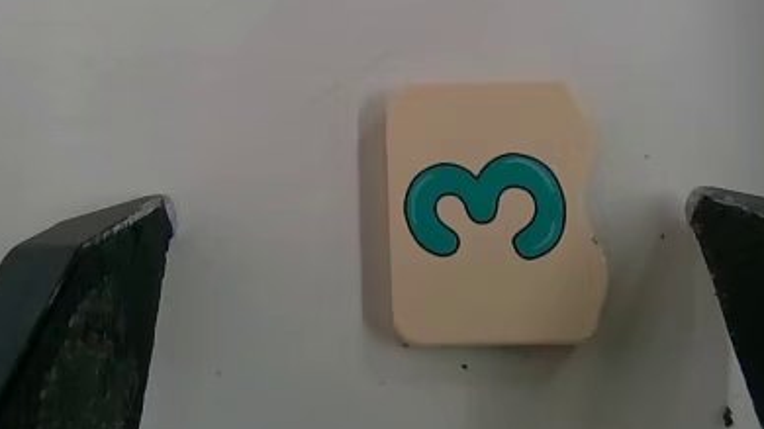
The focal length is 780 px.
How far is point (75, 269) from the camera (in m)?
0.070
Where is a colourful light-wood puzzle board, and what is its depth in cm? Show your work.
Location: (494, 257)
Edges: (492, 84), (499, 344)
Size in the image = √((499 − 492)² + (344 − 84)²) = 260 px
Physical size ≈ 3.5 cm
Depth = focal length × physical size ÷ size in the image = 780 × 3.5 ÷ 260 = 10.5 cm
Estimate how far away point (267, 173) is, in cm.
10.3
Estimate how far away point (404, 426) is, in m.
0.093
